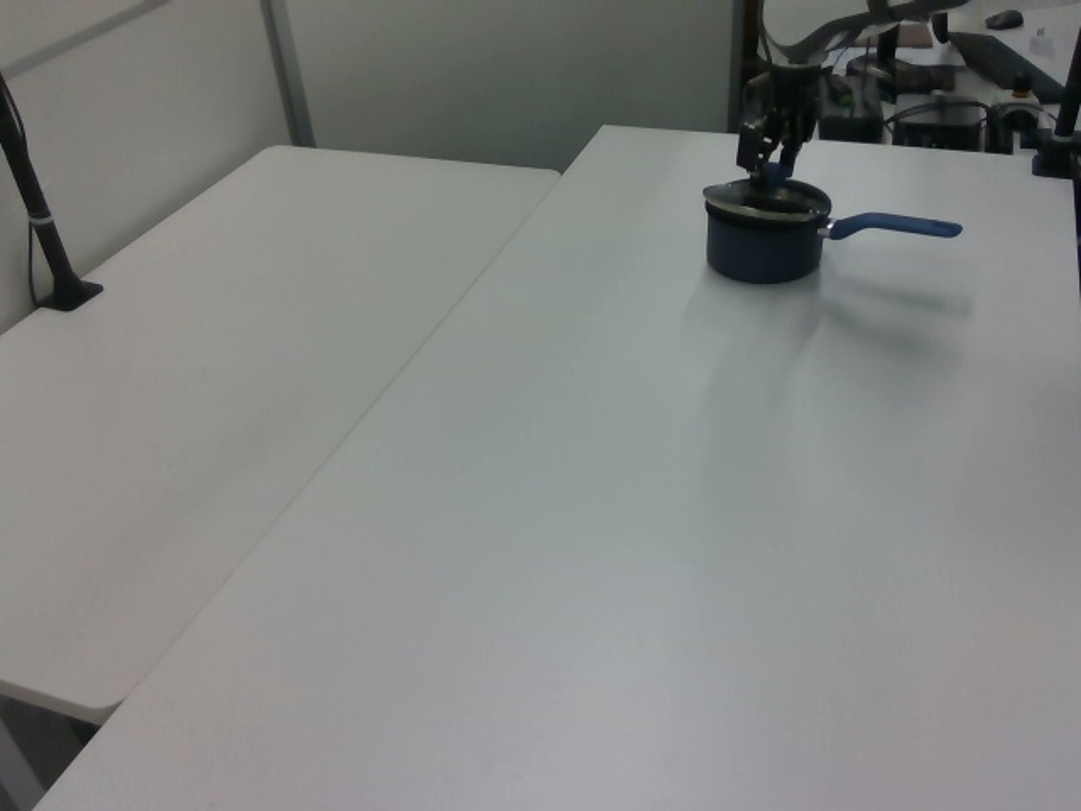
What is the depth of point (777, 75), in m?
1.277
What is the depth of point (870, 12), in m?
1.042
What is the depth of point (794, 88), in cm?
128.2
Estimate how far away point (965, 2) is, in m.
0.980
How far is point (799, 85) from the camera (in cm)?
127.9
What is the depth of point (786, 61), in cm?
125.5
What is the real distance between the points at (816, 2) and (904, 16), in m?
0.100
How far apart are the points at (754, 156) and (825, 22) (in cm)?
26.0
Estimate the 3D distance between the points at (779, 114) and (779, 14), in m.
0.218
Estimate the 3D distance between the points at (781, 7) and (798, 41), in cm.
4.0
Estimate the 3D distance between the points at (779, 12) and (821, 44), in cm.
5.7
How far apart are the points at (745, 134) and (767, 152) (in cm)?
4.7
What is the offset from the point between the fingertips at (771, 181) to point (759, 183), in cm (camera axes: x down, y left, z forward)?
0.9, 2.3, -3.3
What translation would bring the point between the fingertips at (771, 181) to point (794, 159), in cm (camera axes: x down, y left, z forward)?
-2.8, -3.0, -0.8
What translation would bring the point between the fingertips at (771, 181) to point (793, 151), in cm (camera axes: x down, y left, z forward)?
-3.8, -2.7, -1.3
